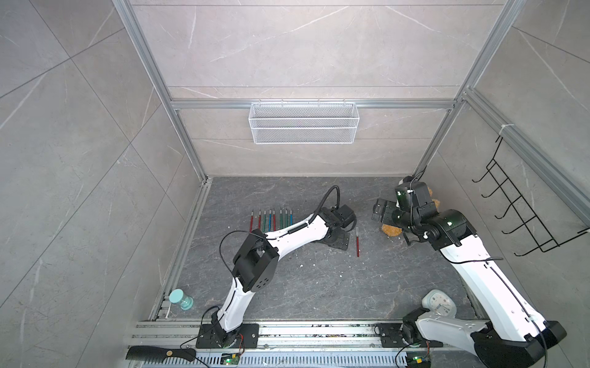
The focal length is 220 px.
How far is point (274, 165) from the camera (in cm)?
121.3
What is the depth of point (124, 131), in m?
0.714
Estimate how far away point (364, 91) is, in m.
0.912
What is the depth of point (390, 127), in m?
1.044
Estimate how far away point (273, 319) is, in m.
0.797
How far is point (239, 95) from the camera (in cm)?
92.2
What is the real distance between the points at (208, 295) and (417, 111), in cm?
115.0
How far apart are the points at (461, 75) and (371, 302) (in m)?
0.938
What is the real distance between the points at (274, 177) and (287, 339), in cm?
76.8
